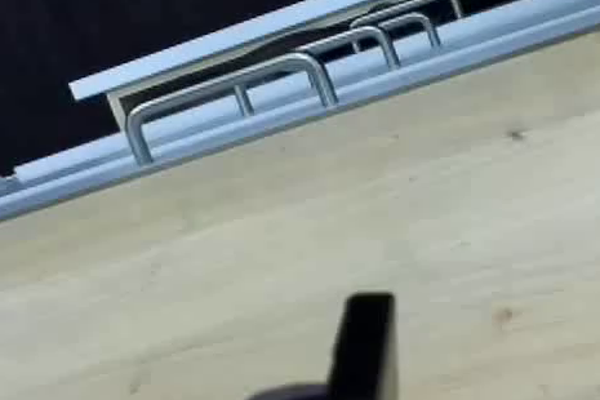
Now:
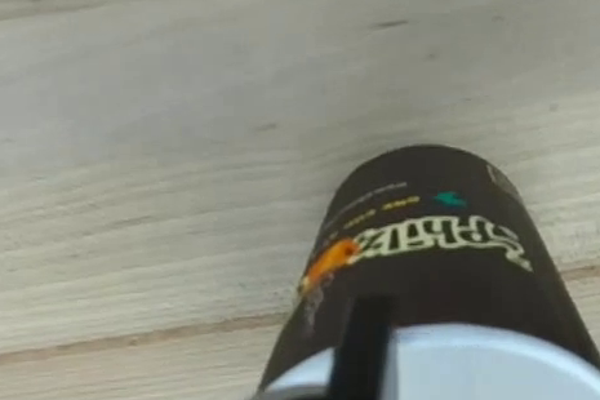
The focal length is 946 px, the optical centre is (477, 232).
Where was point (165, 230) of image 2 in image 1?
out of view
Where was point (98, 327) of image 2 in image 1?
out of view
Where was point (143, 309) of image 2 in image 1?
out of view
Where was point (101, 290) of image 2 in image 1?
out of view
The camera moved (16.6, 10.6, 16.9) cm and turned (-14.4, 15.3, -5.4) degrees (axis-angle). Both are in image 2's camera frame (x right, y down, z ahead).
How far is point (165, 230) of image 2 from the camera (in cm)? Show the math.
Match in image 1: out of view, so can't triangulate
Depth ~ 27.2 cm
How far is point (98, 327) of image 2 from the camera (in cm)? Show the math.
Match in image 1: out of view, so can't triangulate
Depth ~ 28.7 cm
